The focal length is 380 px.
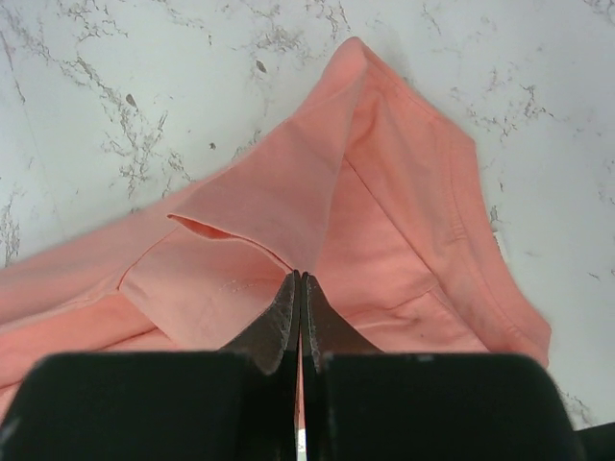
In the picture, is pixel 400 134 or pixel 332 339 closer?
pixel 332 339

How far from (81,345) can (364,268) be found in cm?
26.9

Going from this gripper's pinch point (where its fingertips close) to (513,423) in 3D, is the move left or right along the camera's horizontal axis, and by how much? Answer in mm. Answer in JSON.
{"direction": "right", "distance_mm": 19}

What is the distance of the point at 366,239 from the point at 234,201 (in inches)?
5.84

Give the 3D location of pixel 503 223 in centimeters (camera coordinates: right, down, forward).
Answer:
(15.1, -0.6, 28.6)

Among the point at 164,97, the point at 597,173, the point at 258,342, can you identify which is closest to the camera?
the point at 258,342

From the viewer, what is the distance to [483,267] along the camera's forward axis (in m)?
0.288

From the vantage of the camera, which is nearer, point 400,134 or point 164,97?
point 400,134

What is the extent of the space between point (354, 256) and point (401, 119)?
11.4cm

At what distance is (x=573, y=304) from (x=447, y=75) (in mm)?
199

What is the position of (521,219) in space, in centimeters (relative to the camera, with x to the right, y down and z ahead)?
(16.4, -0.9, 28.3)

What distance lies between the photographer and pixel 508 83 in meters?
0.285

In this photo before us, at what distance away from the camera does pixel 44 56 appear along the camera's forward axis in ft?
1.203

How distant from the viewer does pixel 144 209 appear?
1.122 feet

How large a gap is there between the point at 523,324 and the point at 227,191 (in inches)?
9.57

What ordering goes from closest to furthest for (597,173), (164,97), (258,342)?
(258,342)
(597,173)
(164,97)

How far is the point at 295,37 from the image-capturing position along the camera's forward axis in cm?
31.8

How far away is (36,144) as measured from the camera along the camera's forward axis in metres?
0.368

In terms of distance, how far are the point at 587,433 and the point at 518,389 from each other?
0.338 m

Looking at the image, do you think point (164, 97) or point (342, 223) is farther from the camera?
point (164, 97)

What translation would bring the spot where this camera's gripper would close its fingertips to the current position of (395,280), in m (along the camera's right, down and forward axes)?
(0.073, 0.019, 0.149)

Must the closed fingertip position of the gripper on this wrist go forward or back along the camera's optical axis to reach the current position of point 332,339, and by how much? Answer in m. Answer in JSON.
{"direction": "back", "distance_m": 0.065}

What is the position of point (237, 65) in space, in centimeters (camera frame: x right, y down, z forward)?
(-6.0, -14.5, 32.8)

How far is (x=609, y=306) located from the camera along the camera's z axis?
0.272m

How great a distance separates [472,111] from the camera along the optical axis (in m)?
0.290

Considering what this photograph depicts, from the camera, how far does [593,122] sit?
0.898 ft

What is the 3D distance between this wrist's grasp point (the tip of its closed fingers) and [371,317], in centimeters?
16.0
